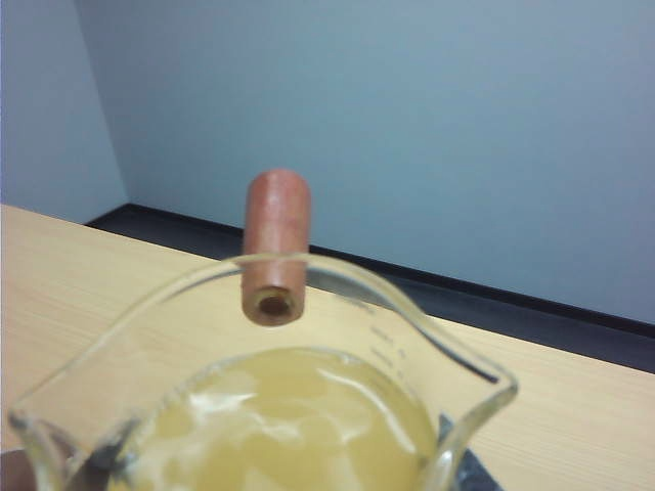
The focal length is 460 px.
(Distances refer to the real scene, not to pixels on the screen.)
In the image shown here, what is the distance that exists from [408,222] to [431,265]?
0.700 feet

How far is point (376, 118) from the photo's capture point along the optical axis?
1.663 metres

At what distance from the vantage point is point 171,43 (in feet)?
6.065

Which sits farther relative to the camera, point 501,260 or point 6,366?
point 501,260

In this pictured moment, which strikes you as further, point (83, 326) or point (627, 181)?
point (627, 181)

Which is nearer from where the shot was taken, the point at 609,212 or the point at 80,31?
the point at 609,212

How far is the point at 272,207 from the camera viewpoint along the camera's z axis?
0.375 feet

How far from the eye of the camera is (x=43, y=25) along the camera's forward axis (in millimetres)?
1874

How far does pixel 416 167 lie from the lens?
1.703 m

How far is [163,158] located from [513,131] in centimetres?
155.4

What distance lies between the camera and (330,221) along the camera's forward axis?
1992mm

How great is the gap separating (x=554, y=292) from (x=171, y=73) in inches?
68.76

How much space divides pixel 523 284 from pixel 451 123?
2.271 ft

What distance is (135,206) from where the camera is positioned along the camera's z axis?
8.132 ft

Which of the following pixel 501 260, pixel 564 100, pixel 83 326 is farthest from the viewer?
pixel 501 260

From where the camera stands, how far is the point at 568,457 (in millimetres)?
421

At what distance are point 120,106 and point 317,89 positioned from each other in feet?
3.368

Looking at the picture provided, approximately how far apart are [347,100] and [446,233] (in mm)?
627

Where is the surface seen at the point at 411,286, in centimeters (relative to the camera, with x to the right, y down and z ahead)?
(33.4, 18.3, 197.8)

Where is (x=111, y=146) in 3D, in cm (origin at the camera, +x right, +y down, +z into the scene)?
(-110.3, -48.3, 232.1)

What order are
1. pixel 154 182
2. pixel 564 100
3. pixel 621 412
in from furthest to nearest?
pixel 154 182
pixel 564 100
pixel 621 412

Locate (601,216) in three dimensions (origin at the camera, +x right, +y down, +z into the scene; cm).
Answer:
(88.4, -9.1, 154.5)

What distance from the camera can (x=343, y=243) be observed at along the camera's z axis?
6.655 feet
